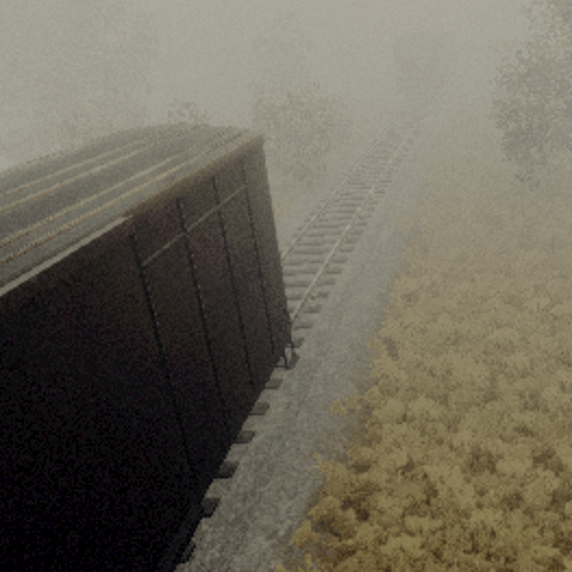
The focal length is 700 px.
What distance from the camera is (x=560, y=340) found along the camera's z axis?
50.1ft

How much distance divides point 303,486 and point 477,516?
2.86 m

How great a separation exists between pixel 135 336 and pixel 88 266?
104cm

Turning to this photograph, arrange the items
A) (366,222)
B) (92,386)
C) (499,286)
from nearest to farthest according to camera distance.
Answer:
(92,386) < (499,286) < (366,222)

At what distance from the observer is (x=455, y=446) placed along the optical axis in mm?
11658

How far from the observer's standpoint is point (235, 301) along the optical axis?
34.4ft

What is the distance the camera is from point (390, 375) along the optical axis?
13.9 metres

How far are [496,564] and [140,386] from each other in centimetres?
549

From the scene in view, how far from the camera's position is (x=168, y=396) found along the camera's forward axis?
805cm

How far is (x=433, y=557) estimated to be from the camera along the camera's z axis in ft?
30.6

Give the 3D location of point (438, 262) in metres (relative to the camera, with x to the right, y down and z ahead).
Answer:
(4.78, -0.64, 21.88)

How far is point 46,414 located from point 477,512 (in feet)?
22.4

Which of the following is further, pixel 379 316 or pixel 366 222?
pixel 366 222

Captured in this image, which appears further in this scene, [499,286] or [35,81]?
[35,81]

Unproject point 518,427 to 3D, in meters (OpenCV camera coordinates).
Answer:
(4.37, 2.64, 12.46)

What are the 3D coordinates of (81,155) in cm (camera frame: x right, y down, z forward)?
(-264, -160, 1003)

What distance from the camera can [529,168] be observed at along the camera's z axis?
1028 inches

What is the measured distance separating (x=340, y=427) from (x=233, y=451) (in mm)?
2039

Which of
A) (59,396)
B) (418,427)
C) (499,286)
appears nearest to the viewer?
(59,396)

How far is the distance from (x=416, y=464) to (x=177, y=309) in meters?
5.12
